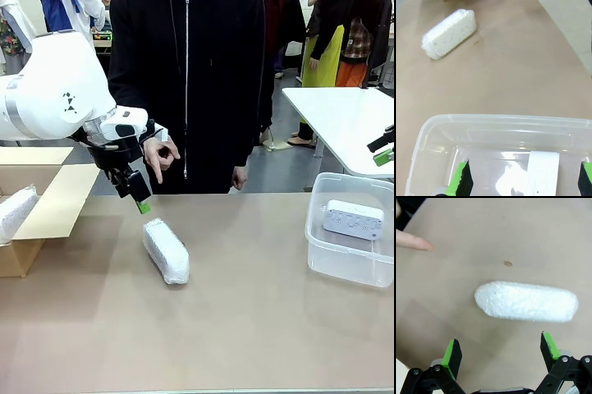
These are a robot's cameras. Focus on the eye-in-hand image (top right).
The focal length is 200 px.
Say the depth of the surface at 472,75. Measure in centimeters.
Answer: 50.7 cm.
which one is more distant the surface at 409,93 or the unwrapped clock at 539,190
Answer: The surface at 409,93.
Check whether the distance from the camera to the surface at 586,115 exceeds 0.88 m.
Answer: No.
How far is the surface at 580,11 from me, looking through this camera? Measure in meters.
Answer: 1.879 m.
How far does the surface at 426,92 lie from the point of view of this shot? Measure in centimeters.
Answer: 51.5 cm.
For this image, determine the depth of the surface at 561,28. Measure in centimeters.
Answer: 178.6 cm.
